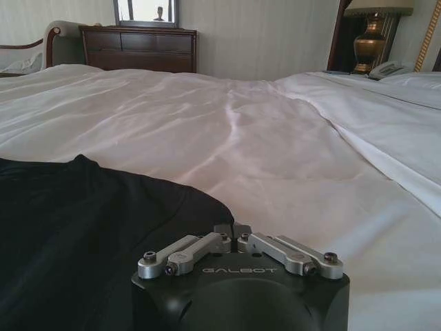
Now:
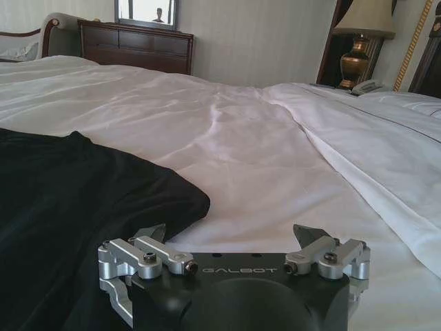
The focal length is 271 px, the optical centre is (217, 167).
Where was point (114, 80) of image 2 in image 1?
[119, 86]
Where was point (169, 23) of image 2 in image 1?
[171, 21]
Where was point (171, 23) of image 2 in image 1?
[172, 20]
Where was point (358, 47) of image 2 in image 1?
[373, 28]
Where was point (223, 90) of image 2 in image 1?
[234, 87]
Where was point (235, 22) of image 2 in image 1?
[238, 13]
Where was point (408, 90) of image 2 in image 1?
[433, 69]
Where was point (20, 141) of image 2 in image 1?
[17, 173]
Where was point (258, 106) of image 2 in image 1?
[277, 103]
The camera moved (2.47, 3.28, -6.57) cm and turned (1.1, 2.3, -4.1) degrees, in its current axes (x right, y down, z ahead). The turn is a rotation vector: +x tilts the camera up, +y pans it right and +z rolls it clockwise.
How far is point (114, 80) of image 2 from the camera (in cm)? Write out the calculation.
Same point in image 1: (119, 86)
Lens distortion: small
Corrected for the turn = (119, 86) rotated by (-1.1, -2.3, 4.1) degrees = (113, 83)
Parallax in y = 83 - 80 = 3 px, too small to triangulate
Estimated depth ≈ 95.4 cm
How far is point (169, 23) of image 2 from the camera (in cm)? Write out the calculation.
Same point in image 1: (171, 21)
Lens distortion: small
Corrected for the turn = (171, 21) rotated by (-1.1, -2.3, 4.1) degrees = (171, 23)
Parallax in x = 171 - 169 = 2 px, too small to triangulate
Estimated depth ≈ 299.3 cm
